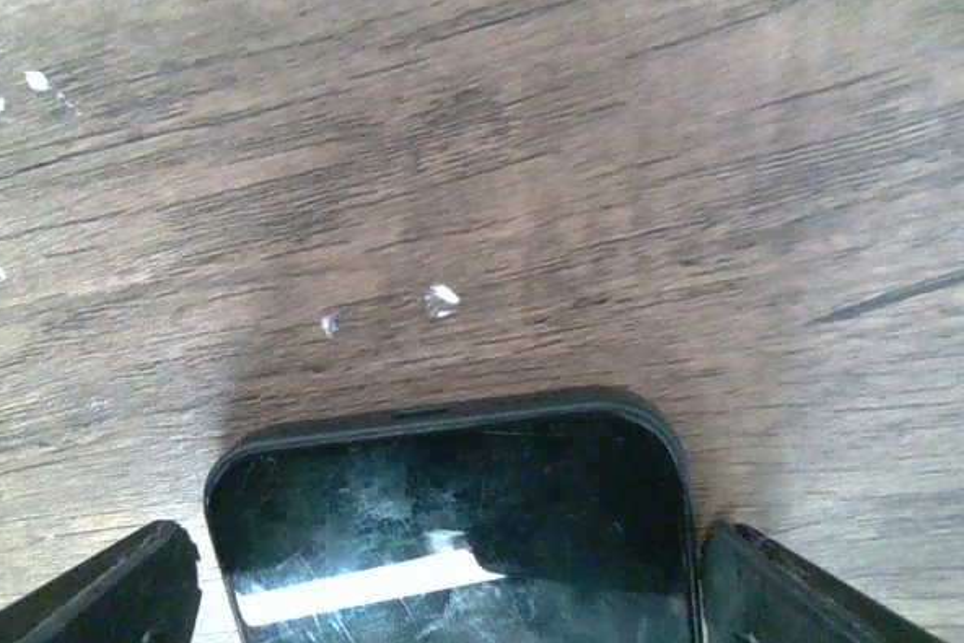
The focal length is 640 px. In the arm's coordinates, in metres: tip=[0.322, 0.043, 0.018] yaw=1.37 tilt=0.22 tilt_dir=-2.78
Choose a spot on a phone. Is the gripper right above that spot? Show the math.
Phone: pixel (466, 560)
Where the gripper would land: (450, 561)
Gap right in the image: about 0.003 m
Gap up in the image: about 0.002 m
Image right, in the arm's axes = (cos(yaw), sin(yaw)) = (cos(1.37), sin(1.37)) = (0.199, 0.980)
Image up, in the arm's axes = (-sin(yaw), cos(yaw)) = (-0.980, 0.199)
Move = gap right * image right + gap up * image up = 0.003 * (0.199, 0.980) + 0.002 * (-0.980, 0.199) = (-0.001, 0.003) m
New position = tip + move = (0.322, 0.043) + (-0.001, 0.003) = (0.321, 0.046) m
Distance to move = sqrt((-0.001)^2 + 0.003^2) = 0.003 m
Lined up (within 0.02 m)? 0.003 < 0.02, so yes
